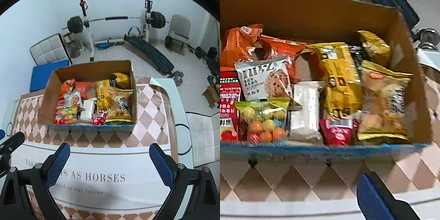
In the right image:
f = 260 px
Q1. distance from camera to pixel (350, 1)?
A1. Approx. 41.5 centimetres.

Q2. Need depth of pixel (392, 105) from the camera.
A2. Approx. 37.4 centimetres.

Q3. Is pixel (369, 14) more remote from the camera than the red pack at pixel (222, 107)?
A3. Yes.

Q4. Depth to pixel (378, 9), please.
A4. Approx. 43.5 centimetres.

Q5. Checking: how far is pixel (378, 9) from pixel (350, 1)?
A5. Approx. 5.6 centimetres.

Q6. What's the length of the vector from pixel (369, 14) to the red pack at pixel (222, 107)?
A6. Approx. 30.1 centimetres.

